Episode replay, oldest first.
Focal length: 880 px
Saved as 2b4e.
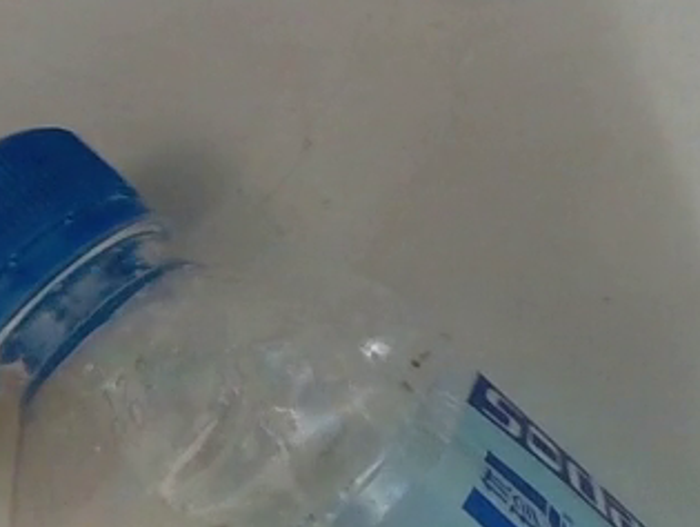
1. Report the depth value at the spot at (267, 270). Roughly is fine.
roughly 14 centimetres
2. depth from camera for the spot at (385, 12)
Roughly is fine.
roughly 13 centimetres
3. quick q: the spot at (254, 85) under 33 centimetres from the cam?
yes
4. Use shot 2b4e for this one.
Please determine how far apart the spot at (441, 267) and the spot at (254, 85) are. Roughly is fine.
roughly 4 centimetres
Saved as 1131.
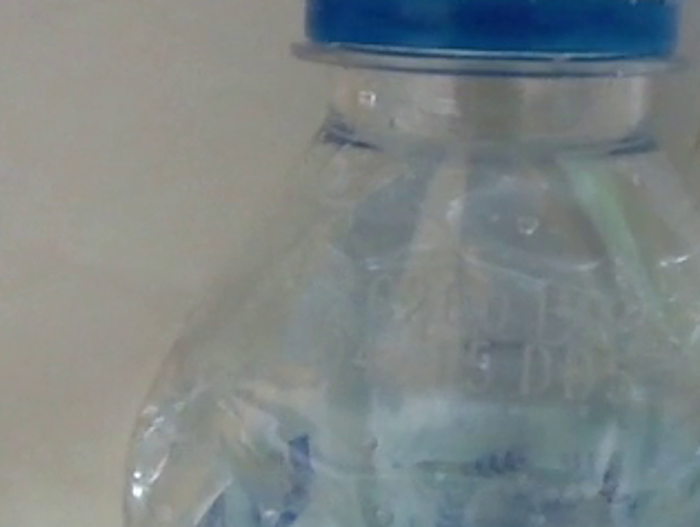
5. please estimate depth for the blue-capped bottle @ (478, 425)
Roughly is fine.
roughly 7 centimetres
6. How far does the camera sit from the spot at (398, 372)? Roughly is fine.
roughly 7 centimetres
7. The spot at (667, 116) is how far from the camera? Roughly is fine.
roughly 10 centimetres
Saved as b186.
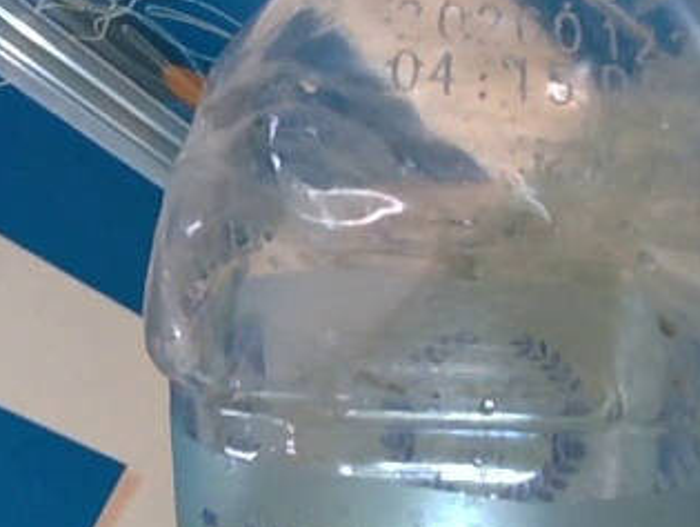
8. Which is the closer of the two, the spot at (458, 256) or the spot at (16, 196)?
the spot at (458, 256)
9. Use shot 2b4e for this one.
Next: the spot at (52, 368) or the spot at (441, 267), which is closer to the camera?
the spot at (52, 368)
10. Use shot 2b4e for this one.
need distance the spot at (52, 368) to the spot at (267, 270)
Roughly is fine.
roughly 4 centimetres
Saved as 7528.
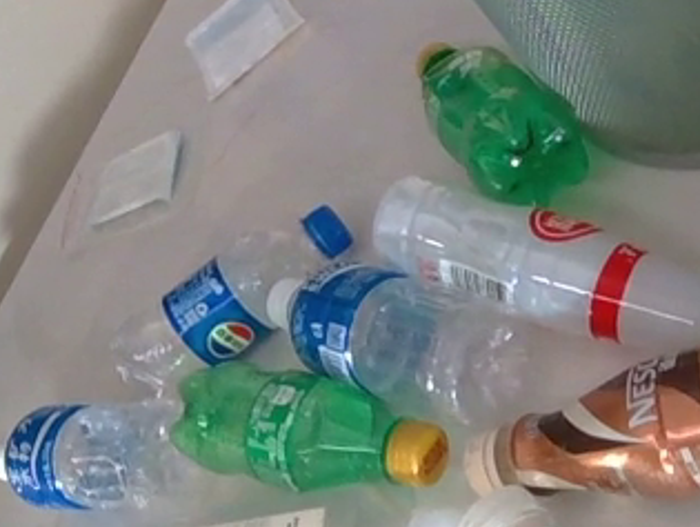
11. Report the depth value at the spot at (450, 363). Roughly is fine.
roughly 39 centimetres
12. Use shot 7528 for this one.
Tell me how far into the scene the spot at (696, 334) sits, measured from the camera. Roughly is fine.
roughly 35 centimetres
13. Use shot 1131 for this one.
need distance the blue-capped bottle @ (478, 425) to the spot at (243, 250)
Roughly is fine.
roughly 5 centimetres
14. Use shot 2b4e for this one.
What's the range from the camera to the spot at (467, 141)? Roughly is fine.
roughly 13 centimetres
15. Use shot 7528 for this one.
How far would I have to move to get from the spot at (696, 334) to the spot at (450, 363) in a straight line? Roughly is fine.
roughly 11 centimetres
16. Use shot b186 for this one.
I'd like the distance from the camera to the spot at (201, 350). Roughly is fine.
roughly 7 centimetres
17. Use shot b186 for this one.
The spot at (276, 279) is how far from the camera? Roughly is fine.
roughly 7 centimetres
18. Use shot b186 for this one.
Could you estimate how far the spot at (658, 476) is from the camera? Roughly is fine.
roughly 5 centimetres
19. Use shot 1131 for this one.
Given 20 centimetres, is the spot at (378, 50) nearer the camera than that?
yes
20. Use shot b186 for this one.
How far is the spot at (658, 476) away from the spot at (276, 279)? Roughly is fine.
roughly 3 centimetres
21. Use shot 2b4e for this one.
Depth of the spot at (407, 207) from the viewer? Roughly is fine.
roughly 14 centimetres
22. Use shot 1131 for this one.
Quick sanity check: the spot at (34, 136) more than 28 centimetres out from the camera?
no
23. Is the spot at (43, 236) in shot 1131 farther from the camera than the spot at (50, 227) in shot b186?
no
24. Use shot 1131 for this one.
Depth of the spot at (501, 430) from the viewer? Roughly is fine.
roughly 7 centimetres
